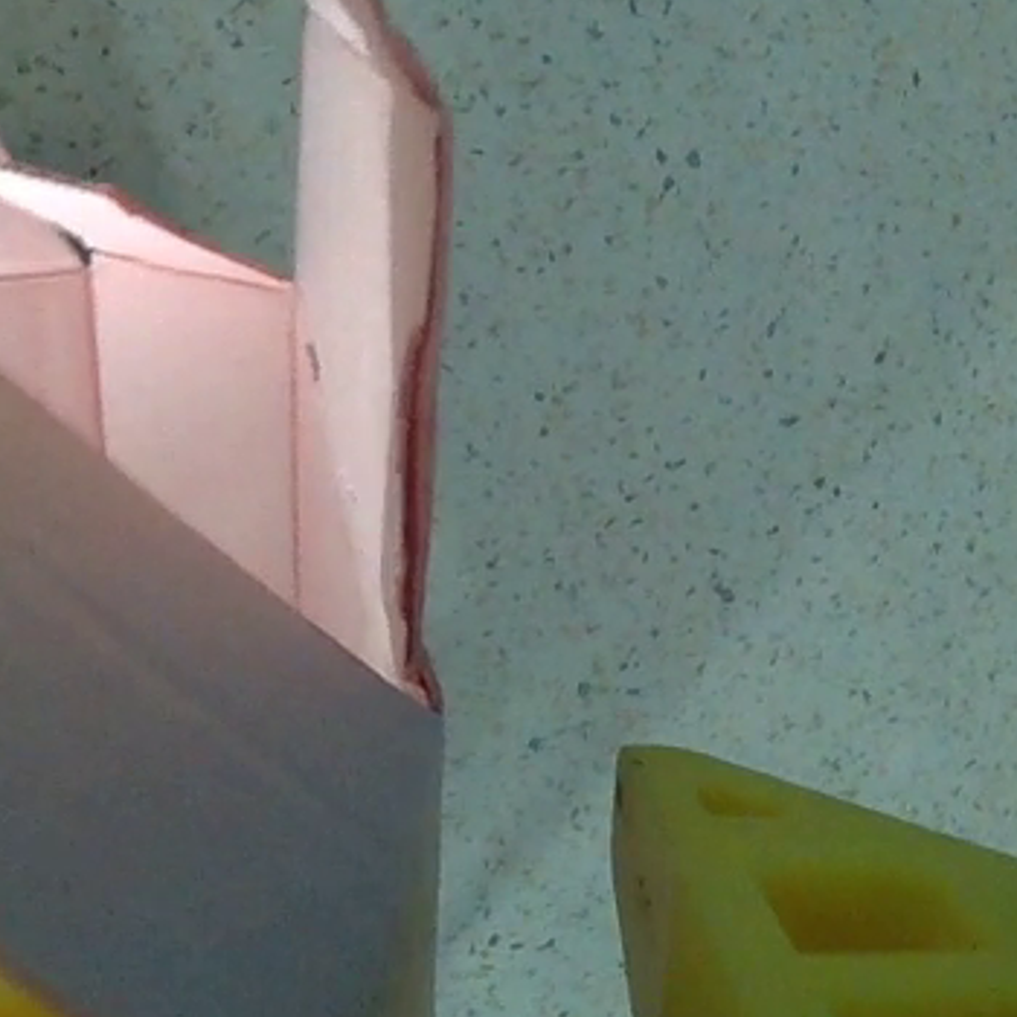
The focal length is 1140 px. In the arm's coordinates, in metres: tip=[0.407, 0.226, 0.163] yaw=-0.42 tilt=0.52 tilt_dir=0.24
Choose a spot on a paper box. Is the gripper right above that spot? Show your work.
Paper box: pixel (146, 361)
Where the gripper would land: (161, 457)
Gap right in the image: about -0.006 m
Gap up in the image: about 0.024 m
Image right, in the arm's axes = (cos(yaw), sin(yaw)) = (cos(-0.42), sin(-0.42)) = (0.913, -0.408)
Image up, in the arm's axes = (-sin(yaw), cos(yaw)) = (0.408, 0.913)
Move = gap right * image right + gap up * image up = -0.006 * (0.913, -0.408) + 0.024 * (0.408, 0.913) = (0.004, 0.024) m
New position = tip + move = (0.407, 0.226) + (0.004, 0.024) = (0.411, 0.250) m
Length of the move = sqrt(0.004^2 + 0.024^2) = 0.024 m
Lined up (within 0.02 m)? 0.024 >= 0.02, so no
